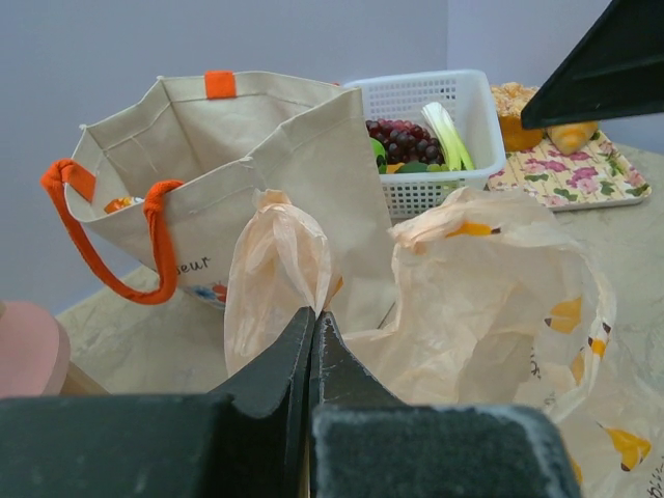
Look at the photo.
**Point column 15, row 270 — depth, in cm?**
55.2 centimeters.

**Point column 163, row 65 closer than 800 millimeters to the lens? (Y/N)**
Y.

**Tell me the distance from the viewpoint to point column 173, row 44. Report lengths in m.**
0.554 meters.

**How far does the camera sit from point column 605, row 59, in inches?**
8.1 inches.

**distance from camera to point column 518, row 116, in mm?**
657 millimeters.

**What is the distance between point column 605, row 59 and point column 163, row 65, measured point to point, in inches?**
21.4 inches.

